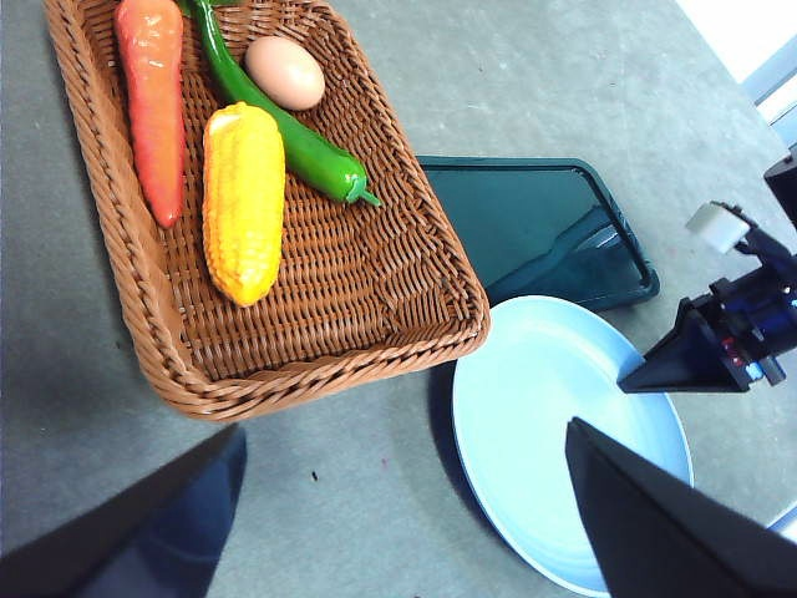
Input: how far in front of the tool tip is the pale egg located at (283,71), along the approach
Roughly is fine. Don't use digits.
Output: thirty-two centimetres
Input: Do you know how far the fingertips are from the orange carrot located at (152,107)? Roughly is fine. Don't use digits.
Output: twenty-eight centimetres
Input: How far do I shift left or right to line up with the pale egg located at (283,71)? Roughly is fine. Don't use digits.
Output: left by nine centimetres
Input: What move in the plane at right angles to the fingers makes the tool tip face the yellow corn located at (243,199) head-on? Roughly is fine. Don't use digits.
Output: left by nine centimetres; up by one centimetre
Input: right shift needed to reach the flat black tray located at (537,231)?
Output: yes
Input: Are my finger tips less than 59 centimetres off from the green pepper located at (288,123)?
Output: yes
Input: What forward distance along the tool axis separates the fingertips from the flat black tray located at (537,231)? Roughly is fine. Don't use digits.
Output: thirty-nine centimetres
